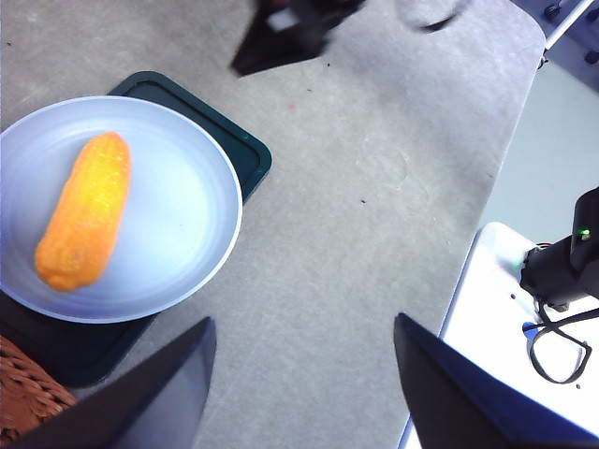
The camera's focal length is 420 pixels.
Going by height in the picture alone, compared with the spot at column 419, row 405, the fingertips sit higher.
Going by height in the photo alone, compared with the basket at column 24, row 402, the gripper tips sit higher.
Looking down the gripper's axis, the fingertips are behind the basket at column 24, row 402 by 10 centimetres.
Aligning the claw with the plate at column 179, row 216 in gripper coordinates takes 11 centimetres left and 5 centimetres down.
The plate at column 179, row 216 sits 28 centimetres from the gripper's fingertips.
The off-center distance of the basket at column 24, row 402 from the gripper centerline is 17 centimetres left.
